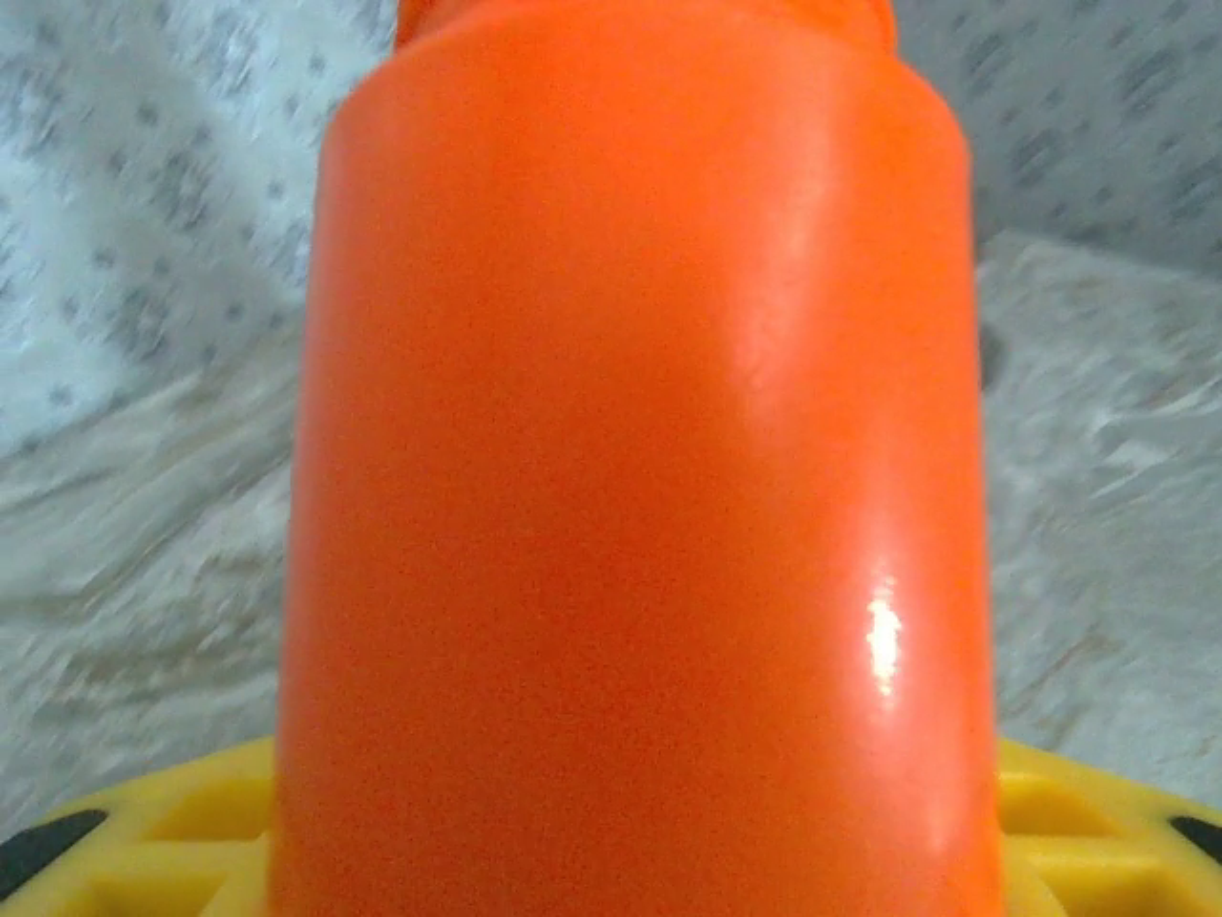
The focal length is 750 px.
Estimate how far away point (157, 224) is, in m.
0.453
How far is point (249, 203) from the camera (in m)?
0.492
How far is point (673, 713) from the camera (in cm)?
4.5
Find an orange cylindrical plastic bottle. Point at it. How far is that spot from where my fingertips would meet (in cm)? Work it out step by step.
Where the fingertips would meet: pixel (630, 741), depth ≈ 9.3 cm
Orange cylindrical plastic bottle: pixel (638, 639), depth ≈ 4.5 cm
Forward = object depth − fingertip depth = 4.5 − 9.3 = -4.8 cm
Right of the fingertips ≈ 0.0 cm
Down from the fingertips ≈ -2.4 cm
Distance = √(forward² + right² + down²) = √((-4.8)² + 0.0² + (-2.4)²) = 5.4 cm
